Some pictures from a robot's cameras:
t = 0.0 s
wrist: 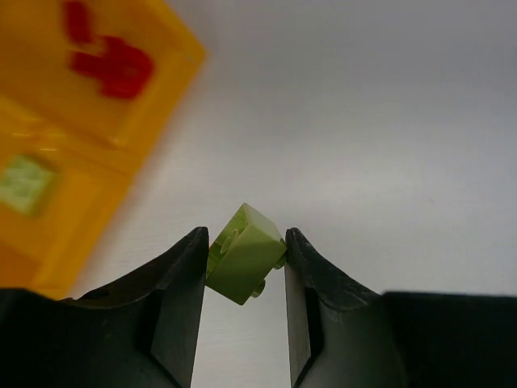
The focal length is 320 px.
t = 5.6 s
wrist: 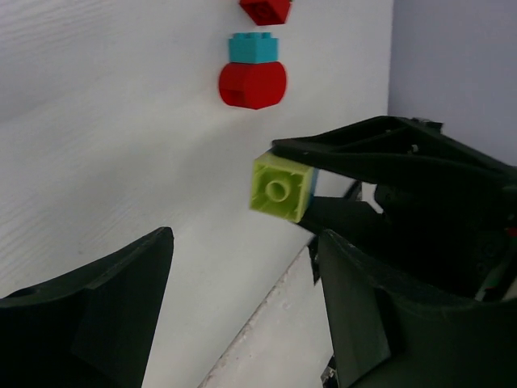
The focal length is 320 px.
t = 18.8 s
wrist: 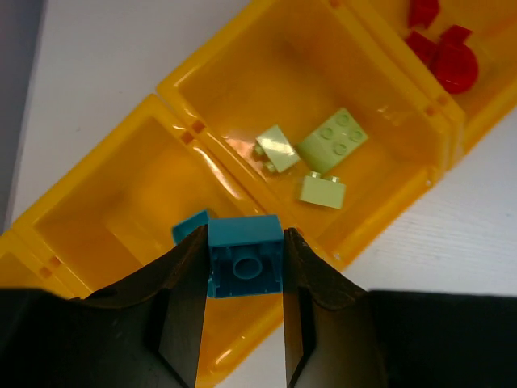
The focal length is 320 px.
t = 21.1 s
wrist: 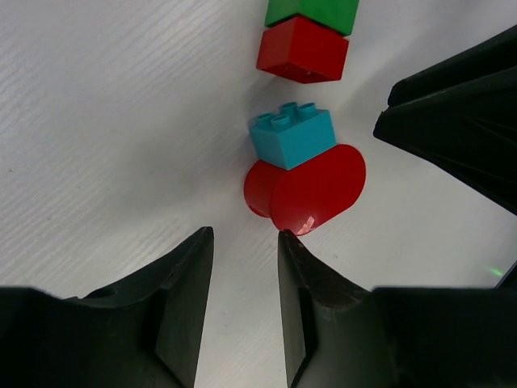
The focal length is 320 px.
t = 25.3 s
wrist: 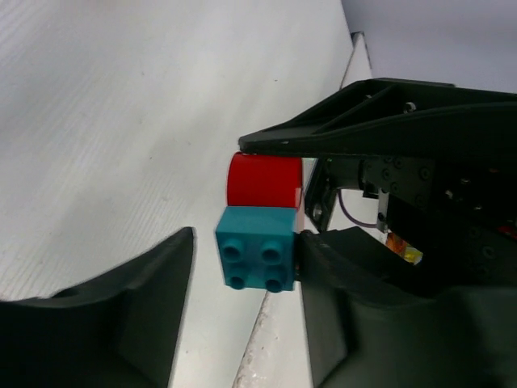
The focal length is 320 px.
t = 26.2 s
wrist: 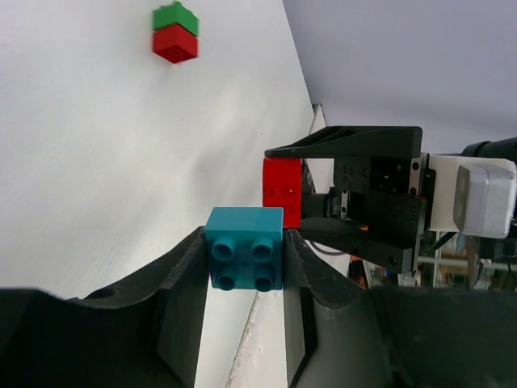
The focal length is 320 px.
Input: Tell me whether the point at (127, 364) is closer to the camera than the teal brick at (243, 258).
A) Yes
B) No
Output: A
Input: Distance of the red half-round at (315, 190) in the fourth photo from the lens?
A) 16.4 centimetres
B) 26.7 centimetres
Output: A
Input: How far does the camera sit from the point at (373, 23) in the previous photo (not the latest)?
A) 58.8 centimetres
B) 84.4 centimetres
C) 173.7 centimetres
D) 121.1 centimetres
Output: A
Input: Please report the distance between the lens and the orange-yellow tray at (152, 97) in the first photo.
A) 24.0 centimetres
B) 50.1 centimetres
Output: A
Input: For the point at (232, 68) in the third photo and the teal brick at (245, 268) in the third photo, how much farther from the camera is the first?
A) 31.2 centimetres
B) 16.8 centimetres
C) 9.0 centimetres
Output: C
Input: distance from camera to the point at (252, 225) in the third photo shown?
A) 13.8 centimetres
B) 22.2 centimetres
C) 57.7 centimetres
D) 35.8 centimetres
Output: A
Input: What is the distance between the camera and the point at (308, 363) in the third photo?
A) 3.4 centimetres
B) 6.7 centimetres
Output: B
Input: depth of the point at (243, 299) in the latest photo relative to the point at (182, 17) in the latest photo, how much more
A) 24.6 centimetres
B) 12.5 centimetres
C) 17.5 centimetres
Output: C
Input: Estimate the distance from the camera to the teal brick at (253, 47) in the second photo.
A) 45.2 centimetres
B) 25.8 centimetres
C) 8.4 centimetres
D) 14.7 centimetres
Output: B
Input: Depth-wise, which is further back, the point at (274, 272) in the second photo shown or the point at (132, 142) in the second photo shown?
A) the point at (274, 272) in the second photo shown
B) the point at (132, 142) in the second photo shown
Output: A
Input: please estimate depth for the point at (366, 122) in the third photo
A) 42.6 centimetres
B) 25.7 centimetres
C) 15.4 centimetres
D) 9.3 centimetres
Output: B
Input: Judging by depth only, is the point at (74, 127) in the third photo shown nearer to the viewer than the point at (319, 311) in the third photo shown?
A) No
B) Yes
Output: A
